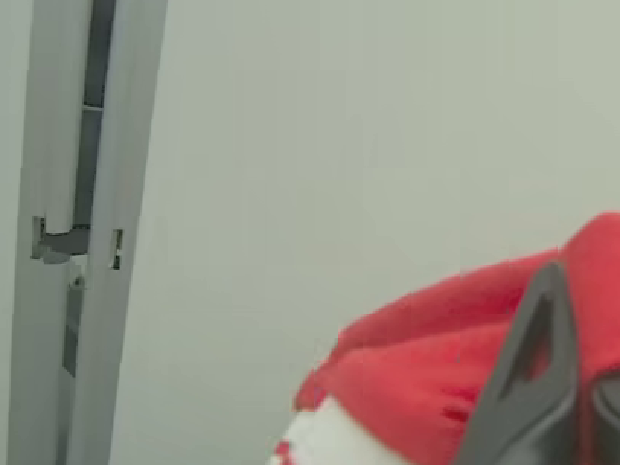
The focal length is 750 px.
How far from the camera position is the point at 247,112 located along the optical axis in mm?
662

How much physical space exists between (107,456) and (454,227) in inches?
14.53

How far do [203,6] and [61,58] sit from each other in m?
0.11

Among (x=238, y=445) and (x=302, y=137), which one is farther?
(x=238, y=445)

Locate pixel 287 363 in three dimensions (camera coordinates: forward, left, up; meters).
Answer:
(0.742, 0.018, -0.123)

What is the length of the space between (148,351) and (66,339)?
64 millimetres

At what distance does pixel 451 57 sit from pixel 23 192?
14.07 inches

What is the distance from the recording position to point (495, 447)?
75 millimetres

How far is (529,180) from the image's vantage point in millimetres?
716

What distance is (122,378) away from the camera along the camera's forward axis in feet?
2.38

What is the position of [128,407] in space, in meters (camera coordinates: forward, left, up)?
(0.737, 0.151, -0.154)

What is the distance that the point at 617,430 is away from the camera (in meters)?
0.07

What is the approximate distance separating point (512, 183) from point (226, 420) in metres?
0.35

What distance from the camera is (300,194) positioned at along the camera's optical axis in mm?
691

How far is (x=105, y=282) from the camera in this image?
2.296ft

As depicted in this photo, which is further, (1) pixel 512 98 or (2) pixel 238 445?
(2) pixel 238 445

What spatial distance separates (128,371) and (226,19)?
31.4 cm

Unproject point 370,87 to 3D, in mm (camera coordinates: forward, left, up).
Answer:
(667, -52, 126)

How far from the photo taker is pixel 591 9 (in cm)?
66.8

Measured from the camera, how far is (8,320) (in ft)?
2.30
